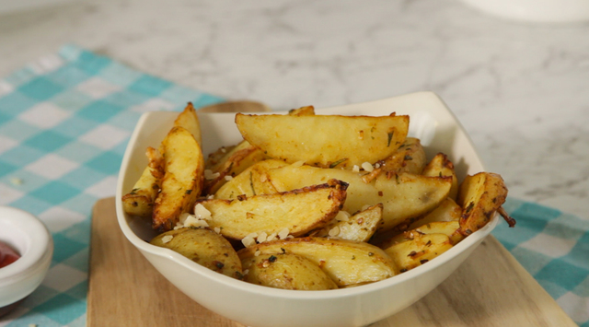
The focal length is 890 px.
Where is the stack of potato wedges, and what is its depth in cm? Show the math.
Pixel: (309, 200)
Edges: (127, 194), (502, 203)
Size in the image = sqrt((502 - 127)**2 + (203 - 194)**2) = 375 px
True size ~ 18.2 cm
Depth = focal length * true size / size in the image = 890 * 18.2 / 375 = 43.2 cm
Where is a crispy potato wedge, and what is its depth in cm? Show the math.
Pixel: (378, 191)
Edges: (270, 174), (441, 202)
Size in the image = sqrt((441 - 270)**2 + (202 - 174)**2) = 173 px
True size ~ 8.4 cm
Depth = focal length * true size / size in the image = 890 * 8.4 / 173 = 43.2 cm
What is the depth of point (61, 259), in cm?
53.1
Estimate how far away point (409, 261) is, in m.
0.411
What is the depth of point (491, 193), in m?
0.418
